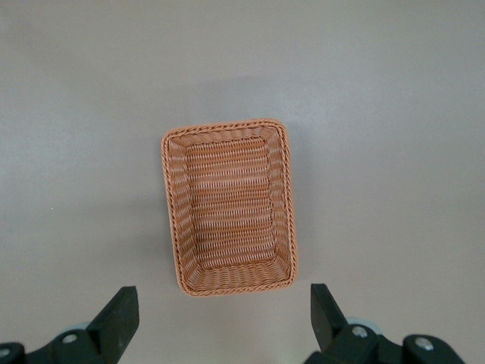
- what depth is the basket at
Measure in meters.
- 0.631 metres.
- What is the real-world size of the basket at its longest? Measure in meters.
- 0.338 metres.
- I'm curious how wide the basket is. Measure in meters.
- 0.241 metres.
